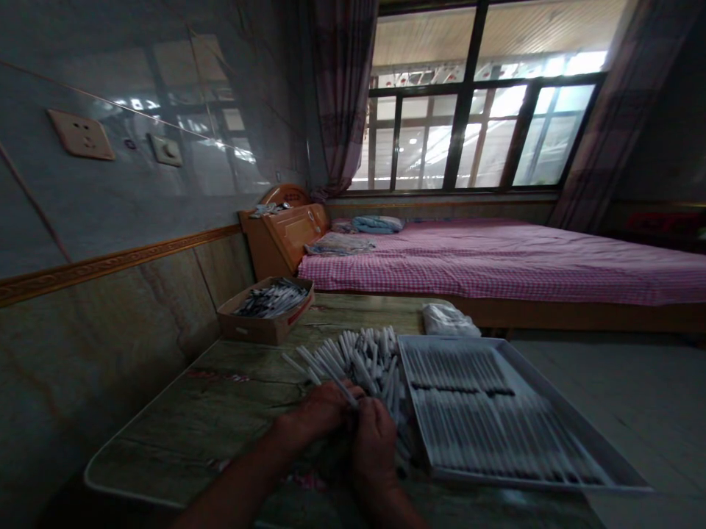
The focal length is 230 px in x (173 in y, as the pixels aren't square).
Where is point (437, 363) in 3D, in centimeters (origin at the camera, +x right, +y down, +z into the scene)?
(18.2, 28.8, 53.0)

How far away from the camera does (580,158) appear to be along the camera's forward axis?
235.1 centimetres

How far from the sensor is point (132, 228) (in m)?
0.50

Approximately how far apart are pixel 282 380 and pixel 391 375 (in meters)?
0.22

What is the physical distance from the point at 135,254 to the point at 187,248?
169 mm

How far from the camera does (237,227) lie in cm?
96.6

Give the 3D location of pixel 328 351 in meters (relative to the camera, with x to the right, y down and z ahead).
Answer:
(-0.060, 0.276, 0.555)

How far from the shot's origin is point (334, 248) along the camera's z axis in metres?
1.32

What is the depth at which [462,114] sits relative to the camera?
7.047 feet

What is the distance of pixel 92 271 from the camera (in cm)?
42.7

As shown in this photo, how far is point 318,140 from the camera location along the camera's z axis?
7.547ft

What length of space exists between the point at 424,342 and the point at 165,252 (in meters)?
0.76

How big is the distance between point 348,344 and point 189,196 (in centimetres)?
75.0

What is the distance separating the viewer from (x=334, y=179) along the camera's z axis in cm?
236.6

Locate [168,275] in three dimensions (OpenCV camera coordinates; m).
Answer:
(-0.525, 0.040, 0.616)

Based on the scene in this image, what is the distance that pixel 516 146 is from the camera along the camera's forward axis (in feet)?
8.19
